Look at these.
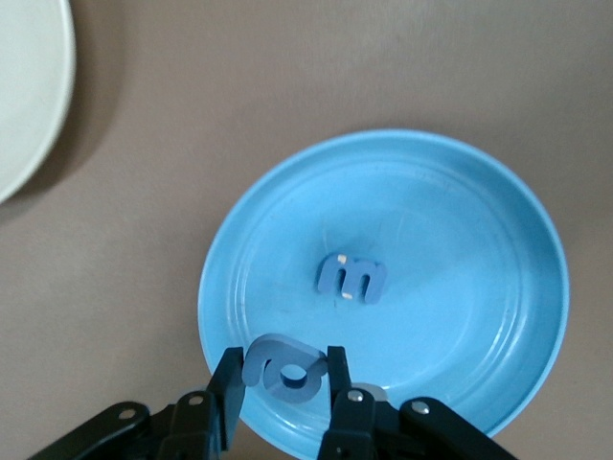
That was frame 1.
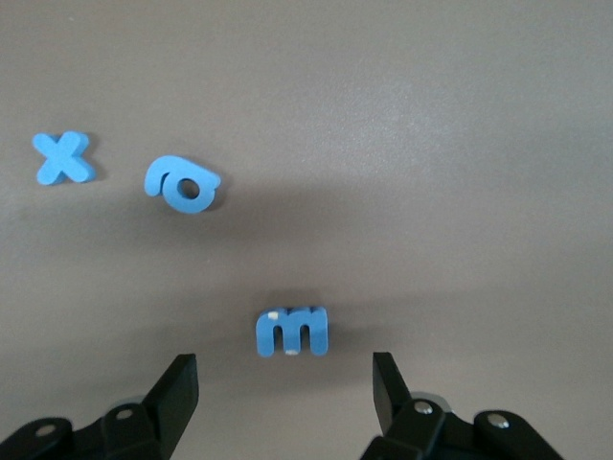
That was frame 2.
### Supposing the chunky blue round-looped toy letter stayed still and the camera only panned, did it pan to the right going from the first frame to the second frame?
yes

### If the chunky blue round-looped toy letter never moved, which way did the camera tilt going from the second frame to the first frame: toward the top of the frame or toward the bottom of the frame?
toward the top of the frame

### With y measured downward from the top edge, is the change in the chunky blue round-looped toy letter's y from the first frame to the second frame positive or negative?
negative

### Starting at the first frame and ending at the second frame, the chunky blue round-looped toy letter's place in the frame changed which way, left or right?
left

